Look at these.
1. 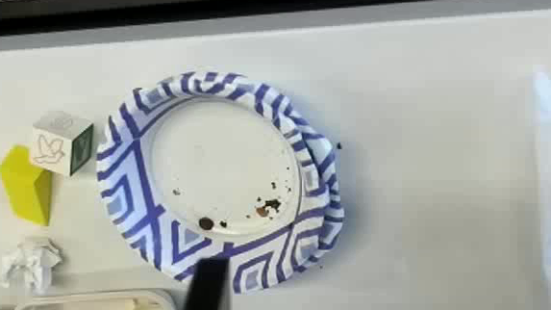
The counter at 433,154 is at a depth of 43.9 centimetres.
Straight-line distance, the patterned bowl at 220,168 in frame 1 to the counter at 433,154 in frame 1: 14.2 centimetres.
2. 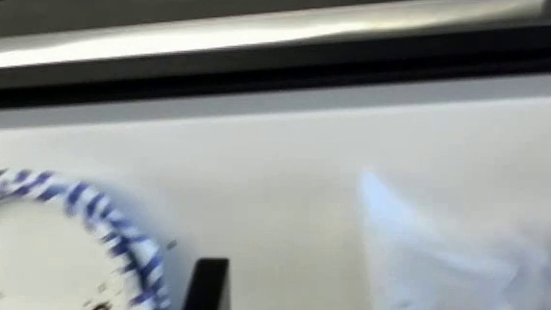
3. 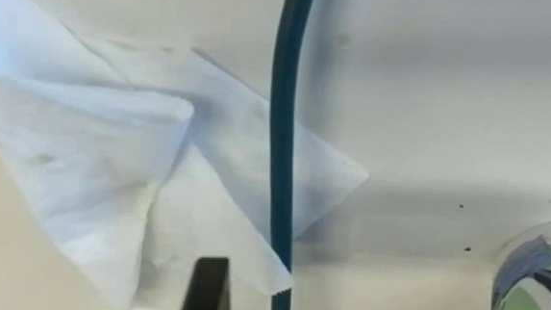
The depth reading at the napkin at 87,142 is 28.1 centimetres.
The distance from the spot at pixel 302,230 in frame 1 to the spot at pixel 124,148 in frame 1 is 13.0 centimetres.
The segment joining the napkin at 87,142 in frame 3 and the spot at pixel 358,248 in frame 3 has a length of 12.5 centimetres.
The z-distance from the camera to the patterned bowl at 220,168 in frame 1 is 48.2 centimetres.
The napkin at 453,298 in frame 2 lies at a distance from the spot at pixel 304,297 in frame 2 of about 8.7 centimetres.
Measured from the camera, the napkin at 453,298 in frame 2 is 39.5 centimetres away.
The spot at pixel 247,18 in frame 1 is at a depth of 46.3 centimetres.
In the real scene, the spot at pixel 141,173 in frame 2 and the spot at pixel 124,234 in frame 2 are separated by 3.6 centimetres, point to point.
